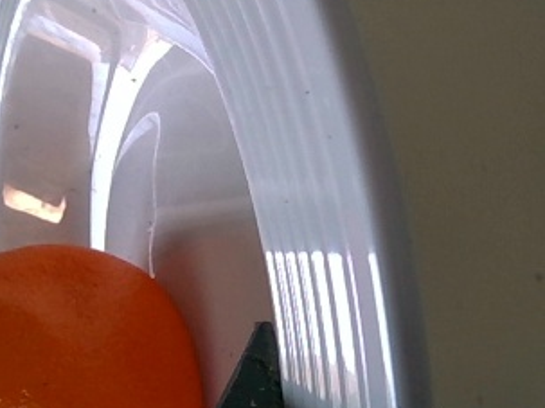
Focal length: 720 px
Input: What's the camera's distance to the point at [328, 232]?
[a] 66 mm
[b] 47 mm
[c] 132 mm
[d] 94 mm
Output: [a] 66 mm
Input: How far back from the lens is the point at [58, 117]?
[a] 112 mm
[b] 191 mm
[c] 328 mm
Output: [b] 191 mm
Input: depth of the point at [317, 44]
[a] 29 mm
[b] 138 mm
[c] 63 mm
Output: [c] 63 mm
Input: Which lies at the greater depth: the point at [189, 171] or the point at [26, 216]?
[a] the point at [189, 171]
[b] the point at [26, 216]
Output: [b] the point at [26, 216]
